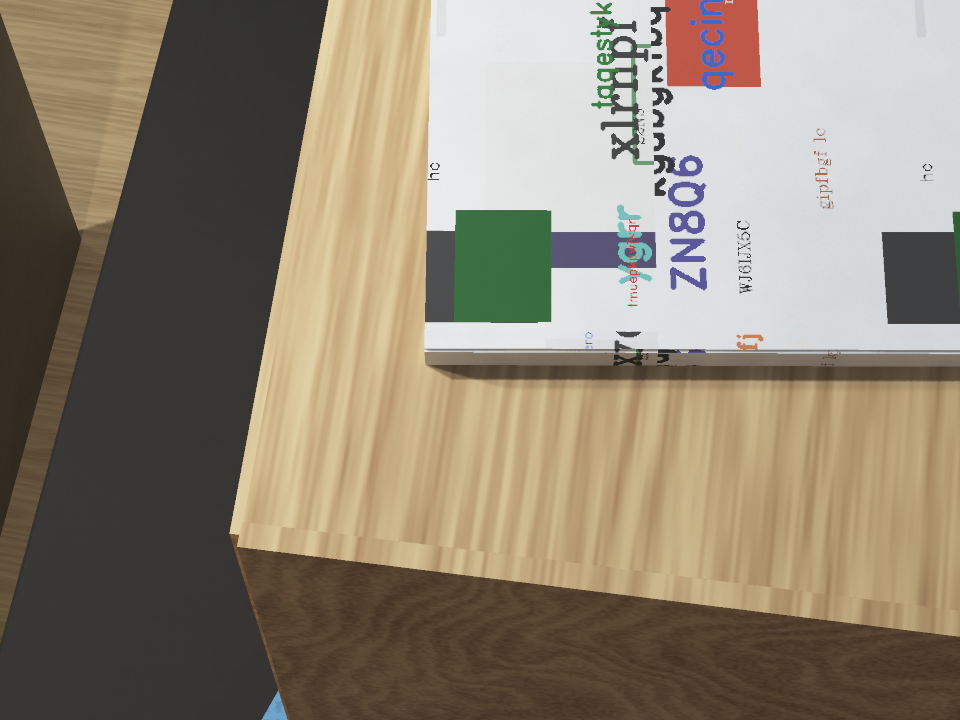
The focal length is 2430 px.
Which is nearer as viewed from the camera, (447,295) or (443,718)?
(447,295)

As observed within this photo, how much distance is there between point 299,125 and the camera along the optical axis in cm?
134.0

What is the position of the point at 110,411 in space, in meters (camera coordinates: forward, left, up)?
(1.273, 0.194, -0.027)

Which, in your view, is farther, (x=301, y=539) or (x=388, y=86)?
(x=388, y=86)

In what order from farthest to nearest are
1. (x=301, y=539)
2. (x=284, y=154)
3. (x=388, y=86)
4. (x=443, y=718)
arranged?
(x=284, y=154)
(x=443, y=718)
(x=388, y=86)
(x=301, y=539)

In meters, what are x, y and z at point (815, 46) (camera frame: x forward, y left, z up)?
(0.898, -0.124, 0.116)

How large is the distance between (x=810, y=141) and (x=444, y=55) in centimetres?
13.8

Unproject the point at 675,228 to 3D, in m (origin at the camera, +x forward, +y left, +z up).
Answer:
(0.869, -0.070, 0.047)

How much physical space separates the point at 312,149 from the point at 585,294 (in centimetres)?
12.0

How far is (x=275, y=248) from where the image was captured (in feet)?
4.298

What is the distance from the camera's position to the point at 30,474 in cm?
215.6

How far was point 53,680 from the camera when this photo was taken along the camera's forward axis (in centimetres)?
121.4

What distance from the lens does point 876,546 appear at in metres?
0.832

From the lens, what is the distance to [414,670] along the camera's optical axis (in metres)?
0.944

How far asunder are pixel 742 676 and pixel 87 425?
48.9 cm

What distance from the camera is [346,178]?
89.2 cm

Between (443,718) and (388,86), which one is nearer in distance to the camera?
(388,86)

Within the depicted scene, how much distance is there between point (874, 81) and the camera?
0.892 m

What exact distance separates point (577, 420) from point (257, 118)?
0.538 meters

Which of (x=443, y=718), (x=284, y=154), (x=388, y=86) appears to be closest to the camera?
(x=388, y=86)

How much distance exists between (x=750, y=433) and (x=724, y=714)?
145 mm

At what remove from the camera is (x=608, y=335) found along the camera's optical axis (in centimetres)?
85.2
